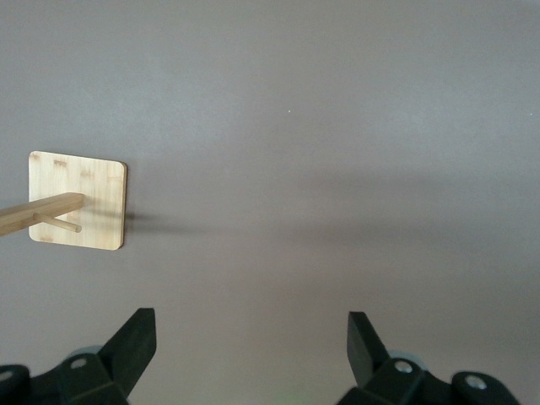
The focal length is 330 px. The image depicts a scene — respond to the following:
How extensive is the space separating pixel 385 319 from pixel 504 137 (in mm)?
402

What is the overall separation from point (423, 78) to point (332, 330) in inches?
19.38

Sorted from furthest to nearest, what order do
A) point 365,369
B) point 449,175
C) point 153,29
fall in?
point 449,175 > point 153,29 > point 365,369

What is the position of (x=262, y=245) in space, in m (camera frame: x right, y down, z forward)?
(-0.018, 0.073, 0.604)

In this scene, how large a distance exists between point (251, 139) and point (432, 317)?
493 mm

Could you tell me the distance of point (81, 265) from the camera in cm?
60.0

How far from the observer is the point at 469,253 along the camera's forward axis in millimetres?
620

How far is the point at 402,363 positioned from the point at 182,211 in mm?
520

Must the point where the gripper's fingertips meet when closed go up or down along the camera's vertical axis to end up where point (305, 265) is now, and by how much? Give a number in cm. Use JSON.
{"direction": "down", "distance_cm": 4.9}

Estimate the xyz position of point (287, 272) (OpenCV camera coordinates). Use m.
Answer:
(0.027, 0.124, 0.615)

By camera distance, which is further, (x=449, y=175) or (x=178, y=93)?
(x=449, y=175)

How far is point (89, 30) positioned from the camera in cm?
52.9

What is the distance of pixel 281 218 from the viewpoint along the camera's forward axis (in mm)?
596

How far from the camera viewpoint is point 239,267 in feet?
2.00

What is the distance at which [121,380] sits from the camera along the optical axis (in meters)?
0.12

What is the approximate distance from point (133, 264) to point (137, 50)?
14.70 inches

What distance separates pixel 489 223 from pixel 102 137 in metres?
0.72

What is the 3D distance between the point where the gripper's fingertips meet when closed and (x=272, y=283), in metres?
0.46

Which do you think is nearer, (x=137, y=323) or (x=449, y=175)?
(x=137, y=323)

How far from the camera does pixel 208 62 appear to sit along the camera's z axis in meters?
0.54

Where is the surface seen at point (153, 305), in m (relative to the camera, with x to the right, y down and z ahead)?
(-0.227, 0.188, 0.619)

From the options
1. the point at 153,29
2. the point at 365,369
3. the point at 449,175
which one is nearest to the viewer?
the point at 365,369

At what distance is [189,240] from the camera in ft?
1.96

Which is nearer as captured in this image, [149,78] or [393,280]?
[149,78]

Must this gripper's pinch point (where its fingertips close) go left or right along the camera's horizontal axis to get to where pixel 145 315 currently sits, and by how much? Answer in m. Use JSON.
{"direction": "left", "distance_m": 0.049}

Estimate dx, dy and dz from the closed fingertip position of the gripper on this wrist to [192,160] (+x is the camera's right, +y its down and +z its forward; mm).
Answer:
(-129, -142, 408)

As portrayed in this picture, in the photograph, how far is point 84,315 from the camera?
61.8 centimetres
